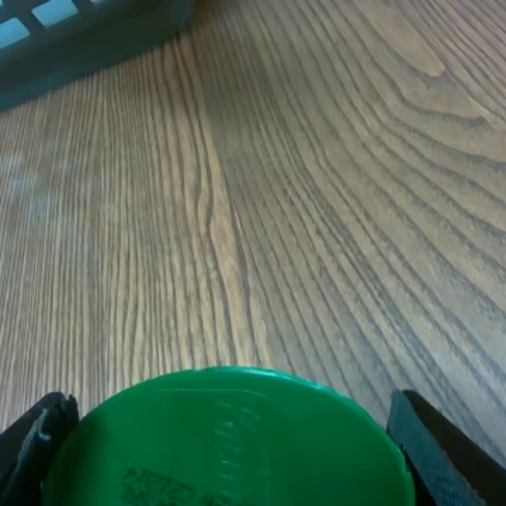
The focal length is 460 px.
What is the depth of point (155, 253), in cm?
22.3
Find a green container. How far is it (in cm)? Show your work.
Position in the image: (235, 436)
Endpoints: (70, 437), (387, 437)
Apparent size = 387 - 70 = 317 px
Real size ≈ 5.5 cm
Depth = focal length · real size / apparent size = 460 · 5.5 / 317 = 8.0 cm
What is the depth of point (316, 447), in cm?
7.5
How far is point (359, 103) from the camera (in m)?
0.231
